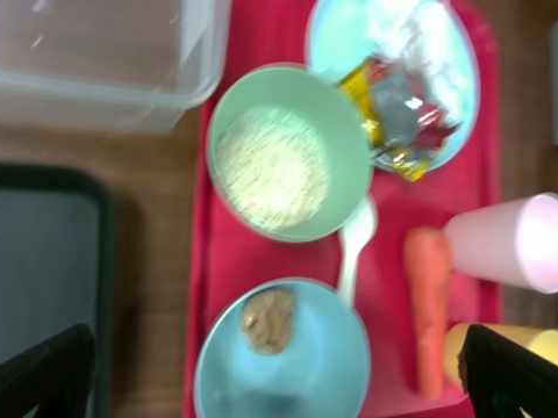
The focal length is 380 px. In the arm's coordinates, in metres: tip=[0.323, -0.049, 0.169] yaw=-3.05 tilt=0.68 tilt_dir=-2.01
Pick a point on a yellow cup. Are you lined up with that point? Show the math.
Yellow cup: at (551, 343)
Where the gripper would land if lowered straight down: (181, 285)
Gap right in the image ≈ 0.265 m
Gap up in the image ≈ -0.043 m
Image right, in the arm's axes = (cos(yaw), sin(yaw)) = (cos(-3.05), sin(-3.05)) = (-0.996, -0.091)
Image up, in the arm's axes = (-sin(yaw), cos(yaw)) = (0.091, -0.996)
Move = gap right × image right + gap up × image up = 0.265 × (-0.996, -0.091) + (-0.043) × (0.091, -0.996) = (-0.268, 0.019) m
Target = tip + move = (0.323, -0.049) + (-0.268, 0.019) = (0.055, -0.030) m
Length of the move = √((-0.268)² + 0.019²) = 0.269 m
Lined up (within 0.02 m)? 0.269 ≥ 0.02, so no
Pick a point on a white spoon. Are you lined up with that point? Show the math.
White spoon: at (357, 230)
Where the gripper would land if lowered straight down: (181, 285)
Gap right in the image ≈ 0.139 m
Gap up in the image ≈ 0.042 m
Image right, in the arm's axes = (cos(yaw), sin(yaw)) = (cos(-3.05), sin(-3.05)) = (-0.996, -0.091)
Image up, in the arm's axes = (-sin(yaw), cos(yaw)) = (0.091, -0.996)
Move = gap right × image right + gap up × image up = 0.139 × (-0.996, -0.091) + 0.042 × (0.091, -0.996) = (-0.135, -0.054) m
Target = tip + move = (0.323, -0.049) + (-0.135, -0.054) = (0.188, -0.103) m
Length of the move = √((-0.135)² + (-0.054)²) = 0.145 m
Lined up (within 0.02 m)? 0.145 ≥ 0.02, so no
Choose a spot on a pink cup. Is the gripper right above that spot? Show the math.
Pink cup: at (515, 238)
Where the gripper would land if lowered straight down: (181, 285)
Gap right in the image ≈ 0.228 m
Gap up in the image ≈ 0.035 m
Image right, in the arm's axes = (cos(yaw), sin(yaw)) = (cos(-3.05), sin(-3.05)) = (-0.996, -0.091)
Image up, in the arm's axes = (-sin(yaw), cos(yaw)) = (0.091, -0.996)
Move = gap right × image right + gap up × image up = 0.228 × (-0.996, -0.091) + 0.035 × (0.091, -0.996) = (-0.224, -0.056) m
Target = tip + move = (0.323, -0.049) + (-0.224, -0.056) = (0.099, -0.105) m
Length of the move = √((-0.224)² + (-0.056)²) = 0.231 m
Lined up (within 0.02 m)? 0.231 ≥ 0.02, so no
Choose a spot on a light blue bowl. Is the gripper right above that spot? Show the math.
Light blue bowl: at (306, 382)
Where the gripper would land if lowered straight down: (181, 285)
Gap right in the image ≈ 0.096 m
Gap up in the image ≈ -0.075 m
Image right, in the arm's axes = (cos(yaw), sin(yaw)) = (cos(-3.05), sin(-3.05)) = (-0.996, -0.091)
Image up, in the arm's axes = (-sin(yaw), cos(yaw)) = (0.091, -0.996)
Move = gap right × image right + gap up × image up = 0.096 × (-0.996, -0.091) + (-0.075) × (0.091, -0.996) = (-0.102, 0.066) m
Target = tip + move = (0.323, -0.049) + (-0.102, 0.066) = (0.221, 0.017) m
Length of the move = √((-0.102)² + 0.066²) = 0.121 m
Lined up (within 0.02 m)? 0.121 ≥ 0.02, so no
